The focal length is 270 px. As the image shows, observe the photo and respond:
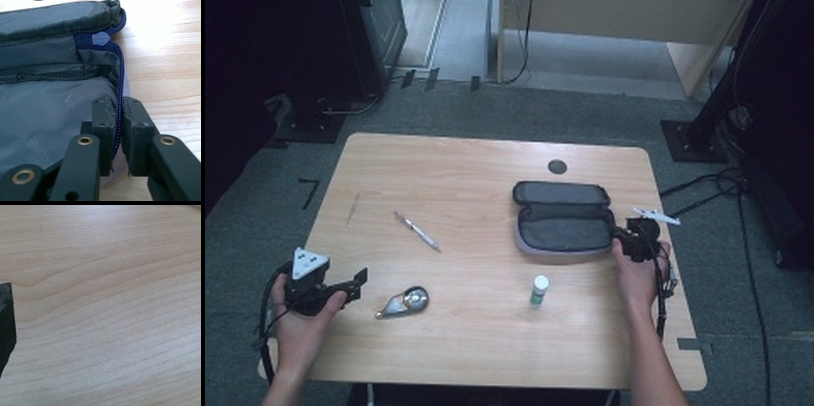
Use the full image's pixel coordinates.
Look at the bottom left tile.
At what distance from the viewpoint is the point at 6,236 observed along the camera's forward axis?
0.189 metres

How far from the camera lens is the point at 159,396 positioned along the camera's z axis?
141 mm

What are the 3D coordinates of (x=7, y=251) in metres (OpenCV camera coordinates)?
(-0.064, -0.038, 0.182)

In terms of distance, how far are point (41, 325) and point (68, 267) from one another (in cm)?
4.6

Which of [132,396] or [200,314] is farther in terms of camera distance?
[200,314]

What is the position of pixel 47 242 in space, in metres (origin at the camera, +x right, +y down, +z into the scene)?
(-0.038, -0.045, 0.189)

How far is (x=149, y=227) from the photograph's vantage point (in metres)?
0.203

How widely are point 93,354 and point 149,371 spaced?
32mm

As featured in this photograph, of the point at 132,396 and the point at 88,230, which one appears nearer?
the point at 132,396

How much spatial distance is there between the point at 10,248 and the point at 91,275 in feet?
0.200

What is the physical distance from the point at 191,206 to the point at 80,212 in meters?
0.092

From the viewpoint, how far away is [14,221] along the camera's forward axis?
0.647 feet

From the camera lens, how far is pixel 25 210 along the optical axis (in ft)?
0.670

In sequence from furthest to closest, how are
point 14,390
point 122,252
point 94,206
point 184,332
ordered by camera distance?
point 94,206 → point 122,252 → point 184,332 → point 14,390

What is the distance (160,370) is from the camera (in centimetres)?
14.8

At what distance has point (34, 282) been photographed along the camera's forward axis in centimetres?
17.1

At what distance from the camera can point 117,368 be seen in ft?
0.481

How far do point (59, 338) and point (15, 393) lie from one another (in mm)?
36

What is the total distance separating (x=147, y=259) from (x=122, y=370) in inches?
3.19

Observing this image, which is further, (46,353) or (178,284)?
(178,284)

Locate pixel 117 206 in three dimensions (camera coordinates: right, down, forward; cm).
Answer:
(1.4, -8.0, 21.3)

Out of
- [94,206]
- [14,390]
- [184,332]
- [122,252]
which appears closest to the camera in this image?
[14,390]

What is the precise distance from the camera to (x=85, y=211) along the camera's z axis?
0.681ft
